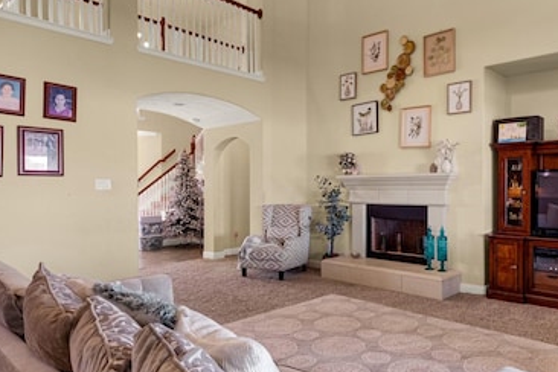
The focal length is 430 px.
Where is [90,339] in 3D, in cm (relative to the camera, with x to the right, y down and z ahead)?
(-45, 37, 111)

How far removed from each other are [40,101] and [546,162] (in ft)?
16.4

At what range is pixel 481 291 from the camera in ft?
14.5

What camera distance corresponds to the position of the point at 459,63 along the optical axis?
4556 millimetres

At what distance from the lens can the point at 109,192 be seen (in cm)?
493

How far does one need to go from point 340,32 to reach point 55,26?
11.0 feet

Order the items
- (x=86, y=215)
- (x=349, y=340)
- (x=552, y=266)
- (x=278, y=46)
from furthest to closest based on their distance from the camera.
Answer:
(x=278, y=46) > (x=86, y=215) > (x=552, y=266) > (x=349, y=340)

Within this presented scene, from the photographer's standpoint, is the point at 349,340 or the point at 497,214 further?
the point at 497,214

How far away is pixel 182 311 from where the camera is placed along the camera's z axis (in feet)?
4.56

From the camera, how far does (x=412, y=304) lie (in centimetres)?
410

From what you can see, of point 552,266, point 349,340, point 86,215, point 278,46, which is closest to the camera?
point 349,340

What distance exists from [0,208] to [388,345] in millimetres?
3633

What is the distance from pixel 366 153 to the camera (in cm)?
556

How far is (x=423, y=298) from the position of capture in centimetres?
431

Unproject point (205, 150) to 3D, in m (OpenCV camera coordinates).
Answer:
(-1.20, -0.60, 7.56)

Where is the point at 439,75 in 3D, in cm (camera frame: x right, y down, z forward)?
(185, -126, 475)

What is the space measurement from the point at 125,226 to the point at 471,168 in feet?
12.6

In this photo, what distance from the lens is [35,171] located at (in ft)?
14.6

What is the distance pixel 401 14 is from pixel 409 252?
2930 mm

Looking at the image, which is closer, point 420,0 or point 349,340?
point 349,340

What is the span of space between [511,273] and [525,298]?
0.27 metres

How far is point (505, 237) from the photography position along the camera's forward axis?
13.7 ft

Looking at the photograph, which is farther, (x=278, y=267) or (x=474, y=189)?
(x=278, y=267)
